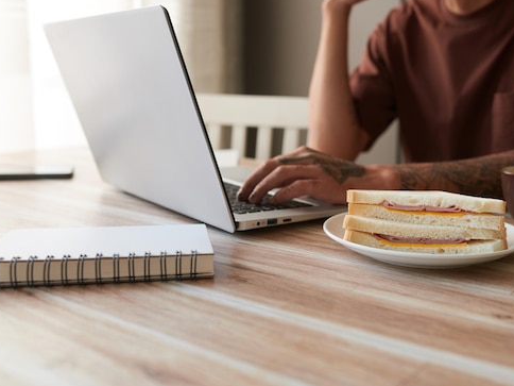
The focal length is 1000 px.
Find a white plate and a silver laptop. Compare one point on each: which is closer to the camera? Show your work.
White plate: at (424, 257), depth ~ 85.8 cm
Silver laptop: at (153, 119), depth ~ 99.2 cm
Compare the depths: 85.8 < 99.2
Closer to the camera: white plate
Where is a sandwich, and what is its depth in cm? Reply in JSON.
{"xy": [426, 221], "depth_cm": 89.7}
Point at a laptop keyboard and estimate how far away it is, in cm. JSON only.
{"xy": [256, 207], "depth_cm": 106.1}
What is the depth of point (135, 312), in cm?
78.9
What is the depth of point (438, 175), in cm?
115.7
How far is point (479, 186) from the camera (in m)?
1.157
